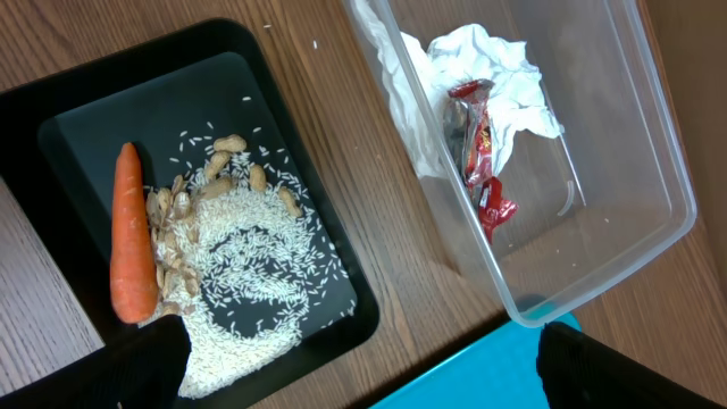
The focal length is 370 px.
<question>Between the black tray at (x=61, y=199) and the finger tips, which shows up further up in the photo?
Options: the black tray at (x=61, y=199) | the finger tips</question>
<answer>the black tray at (x=61, y=199)</answer>
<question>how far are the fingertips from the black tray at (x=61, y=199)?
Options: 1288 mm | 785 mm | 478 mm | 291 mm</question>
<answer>291 mm</answer>
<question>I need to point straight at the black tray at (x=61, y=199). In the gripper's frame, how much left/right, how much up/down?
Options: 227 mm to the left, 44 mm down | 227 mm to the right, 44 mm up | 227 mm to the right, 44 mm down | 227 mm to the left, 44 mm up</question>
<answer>227 mm to the left, 44 mm down</answer>
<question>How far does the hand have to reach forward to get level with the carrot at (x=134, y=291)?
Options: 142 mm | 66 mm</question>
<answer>142 mm</answer>
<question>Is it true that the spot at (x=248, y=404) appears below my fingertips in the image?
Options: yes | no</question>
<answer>yes</answer>
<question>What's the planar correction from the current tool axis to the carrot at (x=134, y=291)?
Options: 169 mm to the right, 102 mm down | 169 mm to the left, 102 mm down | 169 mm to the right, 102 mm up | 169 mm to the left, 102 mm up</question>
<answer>169 mm to the left, 102 mm down</answer>
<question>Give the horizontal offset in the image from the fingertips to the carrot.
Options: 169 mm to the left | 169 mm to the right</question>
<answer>169 mm to the left</answer>
